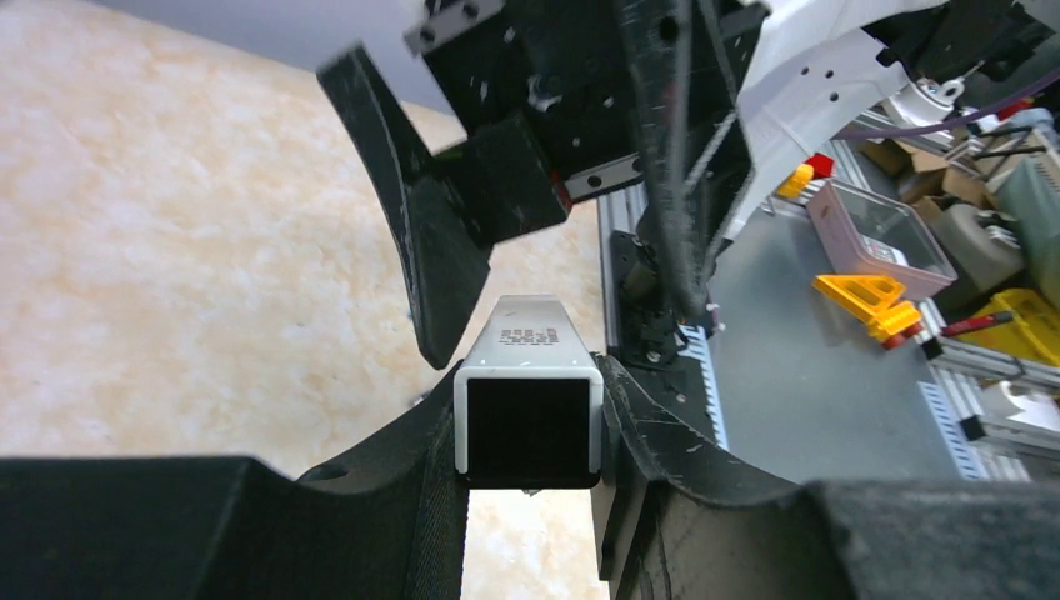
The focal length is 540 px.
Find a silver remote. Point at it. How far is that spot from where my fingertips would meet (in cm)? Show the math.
Where the fingertips would meet: pixel (538, 370), depth ≈ 14.9 cm
Silver remote: pixel (526, 433), depth ≈ 10.6 cm
Forward = object depth - fingertip depth = 10.6 - 14.9 = -4.3 cm
Right of the fingertips ≈ -0.2 cm
Down from the fingertips ≈ 0.7 cm
Straight-line distance = √(forward² + right² + down²) = √((-4.3)² + (-0.2)² + 0.7²) = 4.4 cm
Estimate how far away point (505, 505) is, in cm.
45.0
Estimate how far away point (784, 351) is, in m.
0.680
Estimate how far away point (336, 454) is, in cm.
42.7
